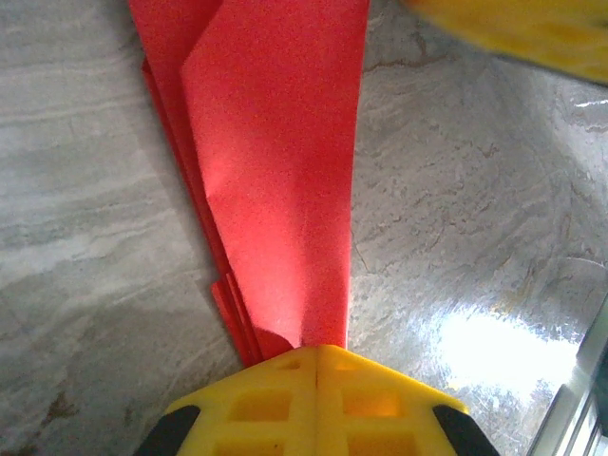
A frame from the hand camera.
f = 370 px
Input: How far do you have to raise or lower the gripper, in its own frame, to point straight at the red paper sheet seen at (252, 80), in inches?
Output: up 2.6 inches
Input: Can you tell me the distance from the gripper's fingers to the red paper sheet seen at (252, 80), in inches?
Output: approx. 2.7 inches
